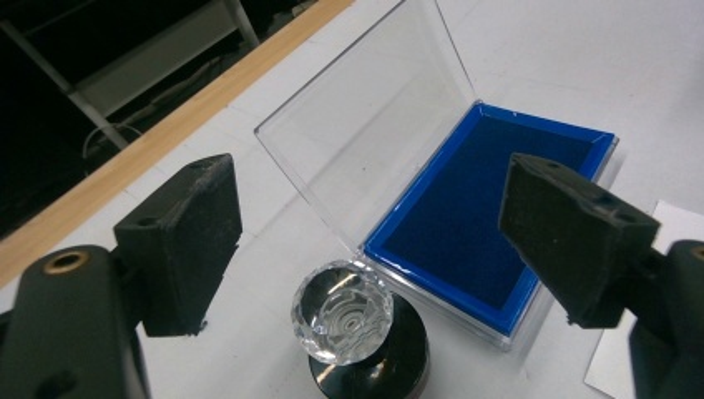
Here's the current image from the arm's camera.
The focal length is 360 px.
Question: i need the depth for the open ink pad case @ <488, 225>
Answer: about 0.187 m

Question: Looking at this photo, what's the depth of the surface at <12, 243>?
Answer: about 0.327 m

Question: farther from camera: the surface at <593, 285> or the stamp @ <342, 313>?
Answer: the stamp @ <342, 313>

Question: What's the z-distance of the surface at <281, 226> from the camera?
Answer: about 0.241 m

